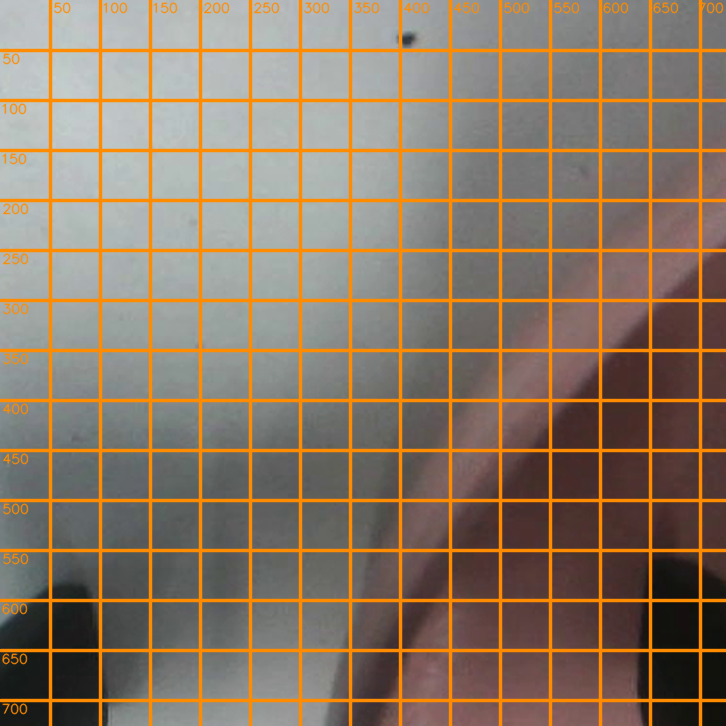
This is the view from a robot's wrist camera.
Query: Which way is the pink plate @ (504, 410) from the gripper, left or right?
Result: Hmm, right.
